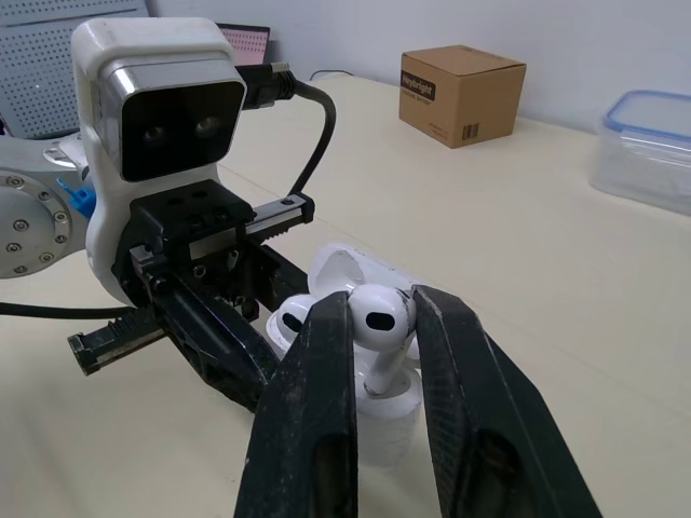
[request] distance from camera to point 344,357? (Unit: m)
[reply] 0.070 metres
[request] what depth is point 473,154 at
(Unit: m)
[reply] 0.546 metres
[request] Estimate the distance from the camera to point 339,298. (Unit: m)
[reply] 0.090 metres
[request] Tell me the distance between point 339,298 and point 344,357. (Unit: m)
[reply] 0.022 metres
[request] How far are point 473,154 and point 139,60 from each other? (Unit: m)
[reply] 0.486 metres
[request] How far does the camera sit from point 139,60? (Unit: m)
[reply] 0.121 metres
[request] How far from point 487,383 is point 28,258? (Unit: m)
[reply] 0.223 metres
[request] Which lies at the greater depth: point 28,258 or point 487,383?
[reply] Point 28,258
